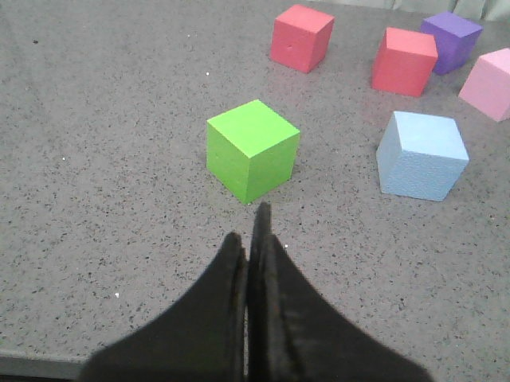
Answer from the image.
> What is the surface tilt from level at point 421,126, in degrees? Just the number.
1
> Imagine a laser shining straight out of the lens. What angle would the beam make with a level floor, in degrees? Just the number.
48
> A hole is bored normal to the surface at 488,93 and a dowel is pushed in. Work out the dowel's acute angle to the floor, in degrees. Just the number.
1
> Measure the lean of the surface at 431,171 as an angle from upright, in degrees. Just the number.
0
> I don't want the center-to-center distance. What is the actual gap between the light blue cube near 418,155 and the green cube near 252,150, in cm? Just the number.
8.8
